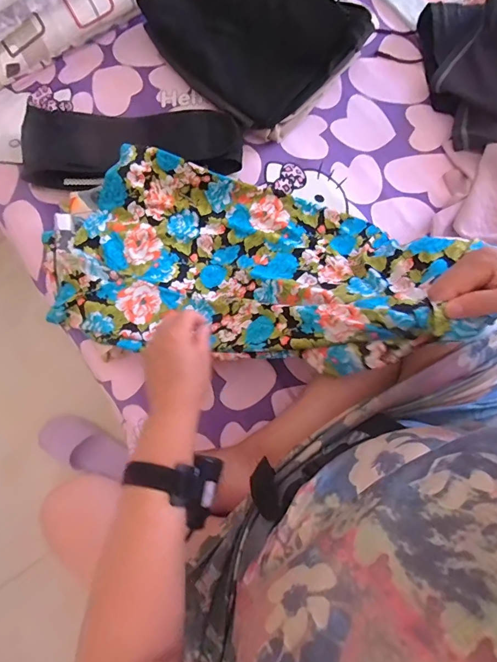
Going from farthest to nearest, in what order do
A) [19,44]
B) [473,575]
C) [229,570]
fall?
[19,44]
[229,570]
[473,575]

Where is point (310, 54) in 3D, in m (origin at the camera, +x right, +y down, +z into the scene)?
(0.104, -0.464, 0.641)

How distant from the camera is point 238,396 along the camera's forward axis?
2.196ft

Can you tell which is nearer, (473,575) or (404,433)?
(473,575)

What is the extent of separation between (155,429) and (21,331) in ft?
3.60

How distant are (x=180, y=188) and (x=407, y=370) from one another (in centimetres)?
44.4

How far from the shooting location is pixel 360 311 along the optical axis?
447 millimetres

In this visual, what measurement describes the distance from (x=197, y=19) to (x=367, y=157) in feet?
1.31

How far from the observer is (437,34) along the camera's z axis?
68.5cm

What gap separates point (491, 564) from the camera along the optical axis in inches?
8.27

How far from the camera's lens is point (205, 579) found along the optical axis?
0.44 m

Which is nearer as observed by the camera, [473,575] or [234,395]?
[473,575]

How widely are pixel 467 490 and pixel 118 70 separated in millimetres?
831

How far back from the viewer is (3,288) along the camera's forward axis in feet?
4.06

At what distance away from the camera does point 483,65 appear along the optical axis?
65.4 centimetres

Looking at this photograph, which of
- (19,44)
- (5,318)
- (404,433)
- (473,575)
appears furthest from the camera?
(5,318)

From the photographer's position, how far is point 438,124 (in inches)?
26.40

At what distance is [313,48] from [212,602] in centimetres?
79.6

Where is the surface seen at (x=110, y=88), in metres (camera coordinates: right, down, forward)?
(-0.254, -0.448, 0.705)

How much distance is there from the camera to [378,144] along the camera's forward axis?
66.8cm

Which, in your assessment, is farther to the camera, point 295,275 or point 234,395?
point 234,395

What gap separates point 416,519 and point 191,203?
0.55m

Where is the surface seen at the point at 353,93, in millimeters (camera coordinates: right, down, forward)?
(192, -436, 706)
